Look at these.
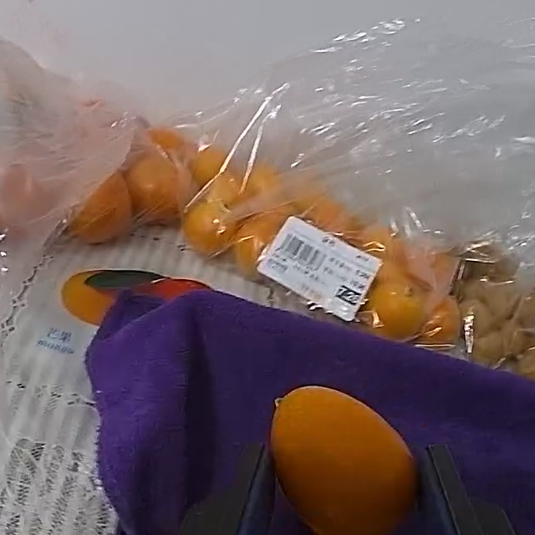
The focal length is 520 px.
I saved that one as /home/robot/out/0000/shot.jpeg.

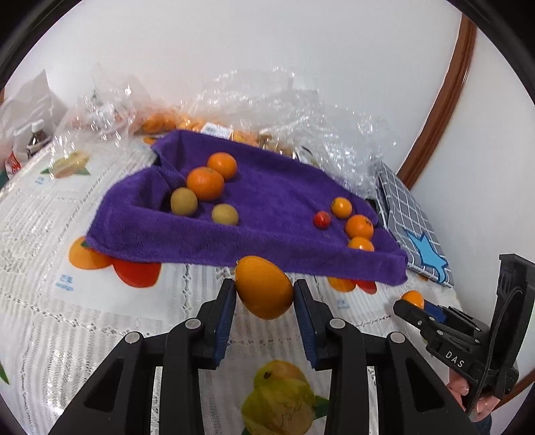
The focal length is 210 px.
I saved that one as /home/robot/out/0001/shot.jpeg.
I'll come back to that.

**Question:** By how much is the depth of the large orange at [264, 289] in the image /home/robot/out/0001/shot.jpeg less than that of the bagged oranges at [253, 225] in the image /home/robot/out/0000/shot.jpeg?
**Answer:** 0.162 m

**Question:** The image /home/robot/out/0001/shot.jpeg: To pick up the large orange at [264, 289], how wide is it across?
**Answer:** Around 0.041 m

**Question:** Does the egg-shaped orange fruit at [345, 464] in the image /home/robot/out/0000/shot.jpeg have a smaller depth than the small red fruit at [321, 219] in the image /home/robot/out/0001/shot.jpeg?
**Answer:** Yep

